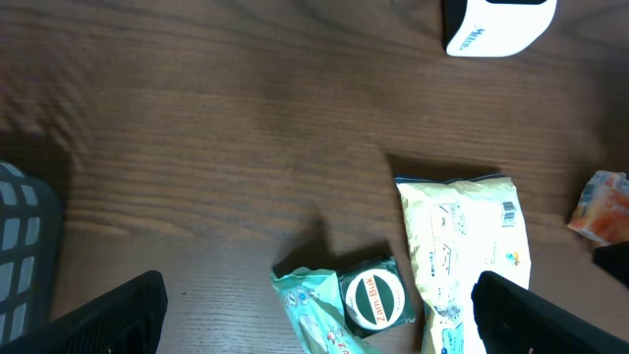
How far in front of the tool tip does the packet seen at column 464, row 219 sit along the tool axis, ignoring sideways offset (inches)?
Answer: 6.3 inches
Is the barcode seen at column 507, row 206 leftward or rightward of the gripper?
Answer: right
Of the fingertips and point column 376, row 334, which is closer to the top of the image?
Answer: the fingertips
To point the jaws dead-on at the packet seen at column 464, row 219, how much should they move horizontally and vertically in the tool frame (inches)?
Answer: 5.0 inches right, 3.2 inches down
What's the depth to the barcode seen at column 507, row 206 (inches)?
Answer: 11.6 inches
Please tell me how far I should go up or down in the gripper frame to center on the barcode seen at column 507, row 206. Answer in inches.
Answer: 3.2 inches down
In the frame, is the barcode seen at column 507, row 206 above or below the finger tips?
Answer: above
